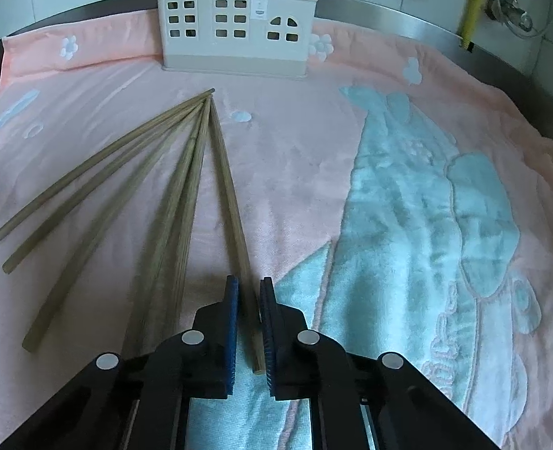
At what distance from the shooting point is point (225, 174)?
0.571ft

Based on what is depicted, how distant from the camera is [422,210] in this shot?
176mm

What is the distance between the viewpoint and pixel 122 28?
28.7cm

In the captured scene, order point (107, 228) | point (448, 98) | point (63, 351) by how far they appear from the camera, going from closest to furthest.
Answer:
point (63, 351) → point (107, 228) → point (448, 98)

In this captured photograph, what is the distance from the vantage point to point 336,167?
7.77 inches

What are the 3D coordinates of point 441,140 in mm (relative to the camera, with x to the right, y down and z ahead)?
(188, -90, 259)

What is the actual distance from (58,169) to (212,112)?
0.467 feet

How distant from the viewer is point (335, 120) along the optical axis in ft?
0.81

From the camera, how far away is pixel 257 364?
0.352 ft

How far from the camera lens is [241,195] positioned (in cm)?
16.8

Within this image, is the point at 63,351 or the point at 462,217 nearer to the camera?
the point at 63,351

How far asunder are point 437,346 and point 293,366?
9.5cm

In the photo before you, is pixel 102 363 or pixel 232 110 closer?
pixel 102 363

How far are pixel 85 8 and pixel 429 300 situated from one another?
57.7 centimetres

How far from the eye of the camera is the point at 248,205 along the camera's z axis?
163 millimetres

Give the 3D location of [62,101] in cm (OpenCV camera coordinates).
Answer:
(-26.2, -15.4, 24.1)

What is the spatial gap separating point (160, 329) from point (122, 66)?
1.264 ft
